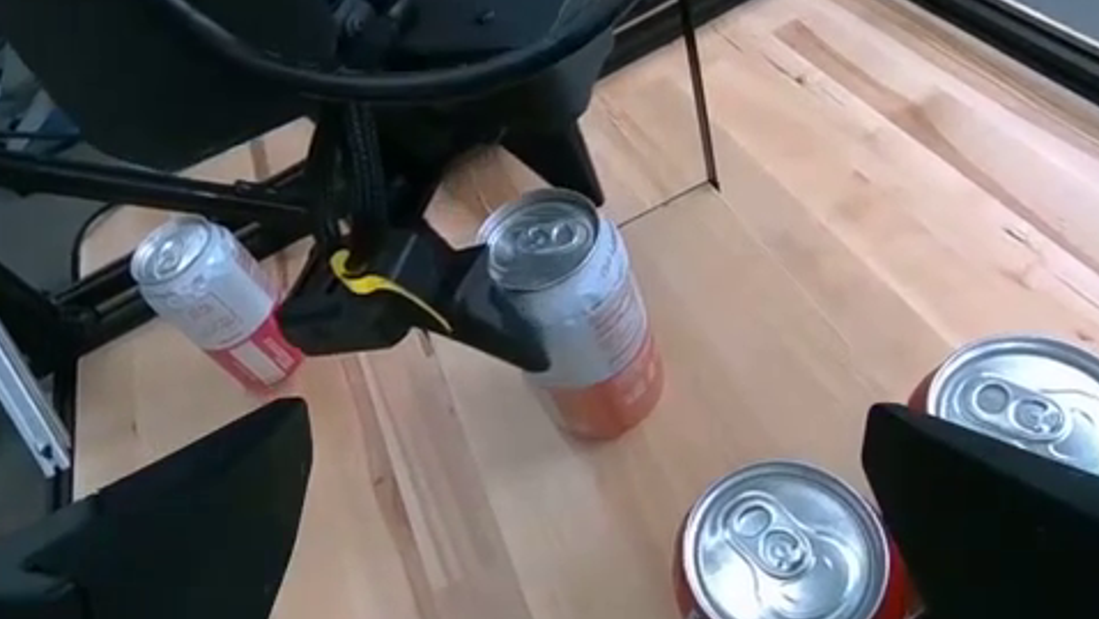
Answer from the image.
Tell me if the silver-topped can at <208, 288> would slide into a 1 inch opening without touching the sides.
No.
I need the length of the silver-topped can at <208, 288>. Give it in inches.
About 5.0 inches.
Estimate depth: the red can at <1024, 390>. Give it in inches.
About 8.4 inches.
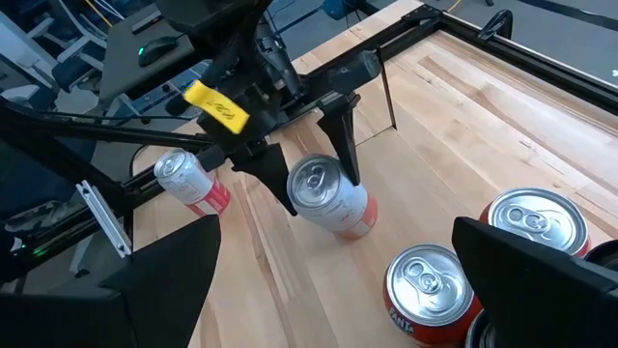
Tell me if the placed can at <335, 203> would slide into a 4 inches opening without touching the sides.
Yes.
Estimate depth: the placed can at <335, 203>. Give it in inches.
About 11.3 inches.
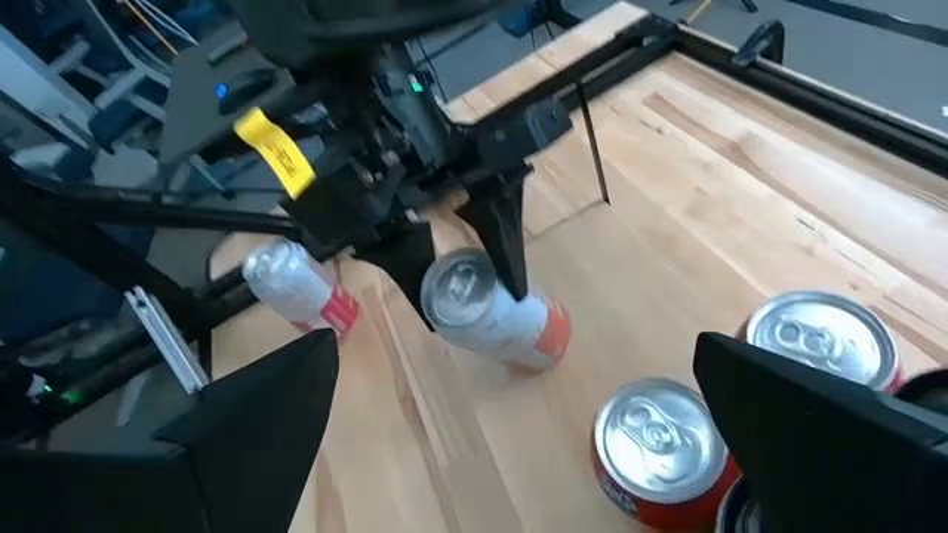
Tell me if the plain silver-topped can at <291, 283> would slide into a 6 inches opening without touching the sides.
Yes.
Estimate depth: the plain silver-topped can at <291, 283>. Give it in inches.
About 18.4 inches.
